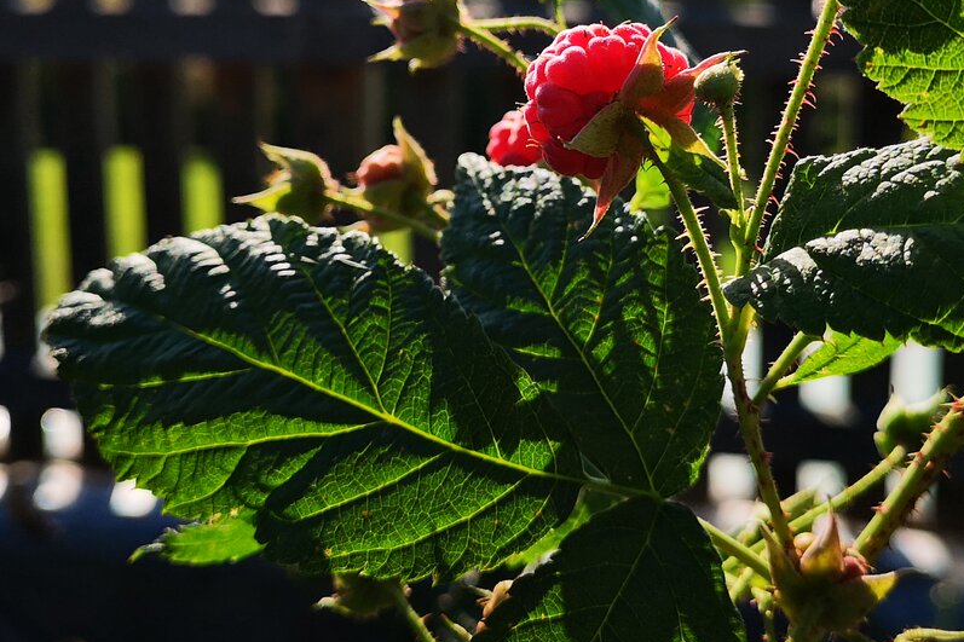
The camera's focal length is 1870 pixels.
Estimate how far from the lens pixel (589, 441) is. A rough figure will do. 0.22 m
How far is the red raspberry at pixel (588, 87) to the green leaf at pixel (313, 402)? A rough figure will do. 0.05 m
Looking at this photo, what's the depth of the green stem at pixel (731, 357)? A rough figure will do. 0.21 m
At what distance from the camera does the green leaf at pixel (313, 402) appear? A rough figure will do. 0.21 m
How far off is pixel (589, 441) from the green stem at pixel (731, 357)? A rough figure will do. 0.02 m
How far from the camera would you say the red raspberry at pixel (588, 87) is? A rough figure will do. 0.22 m
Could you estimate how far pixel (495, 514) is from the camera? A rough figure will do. 0.22 m
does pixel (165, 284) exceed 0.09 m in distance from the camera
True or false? true
